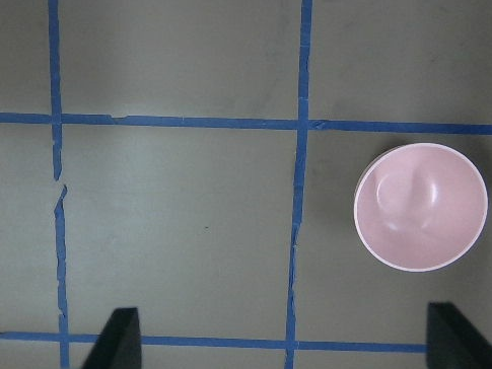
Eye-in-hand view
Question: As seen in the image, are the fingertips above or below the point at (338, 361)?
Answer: above

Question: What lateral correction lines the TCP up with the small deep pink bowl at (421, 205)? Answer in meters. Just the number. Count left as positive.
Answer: -0.162

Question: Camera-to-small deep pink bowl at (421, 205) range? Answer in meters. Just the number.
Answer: 0.472

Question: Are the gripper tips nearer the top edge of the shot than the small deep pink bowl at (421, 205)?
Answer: no

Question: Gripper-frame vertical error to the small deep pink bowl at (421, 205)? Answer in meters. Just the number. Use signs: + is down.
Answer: 0.034

